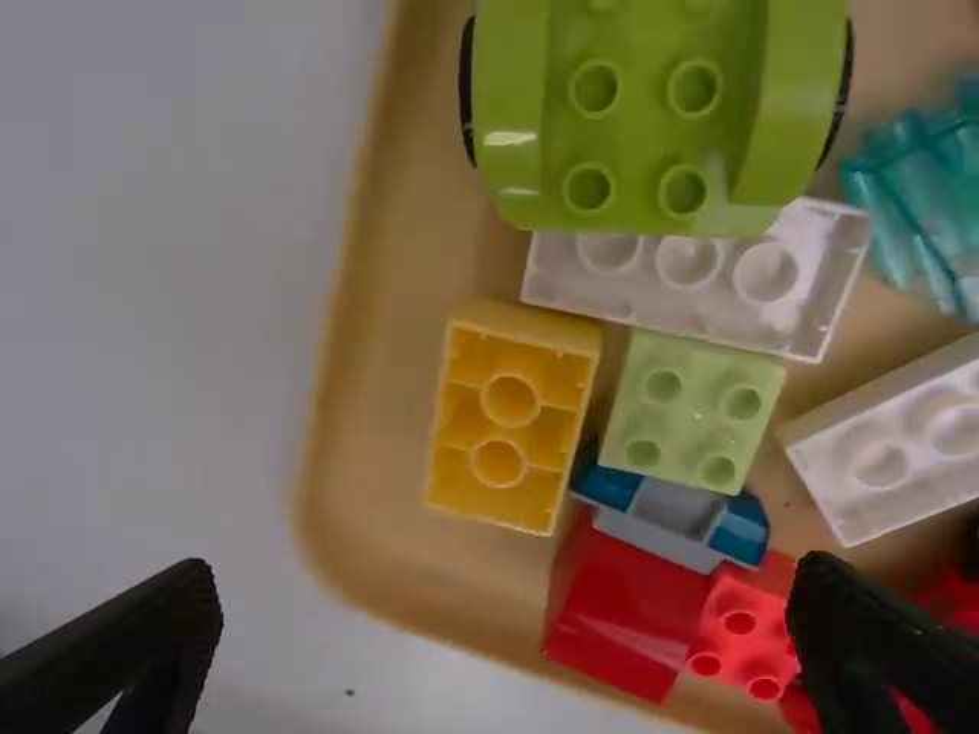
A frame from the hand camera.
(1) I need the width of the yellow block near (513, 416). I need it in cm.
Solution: 3.4 cm.
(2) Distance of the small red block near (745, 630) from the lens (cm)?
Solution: 15.5 cm.
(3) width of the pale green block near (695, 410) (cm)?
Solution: 3.5 cm.
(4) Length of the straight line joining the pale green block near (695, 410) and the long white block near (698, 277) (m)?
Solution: 0.030 m.
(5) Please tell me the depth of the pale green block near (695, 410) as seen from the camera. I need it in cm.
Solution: 13.6 cm.
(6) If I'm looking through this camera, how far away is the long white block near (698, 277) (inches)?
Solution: 5.1 in.
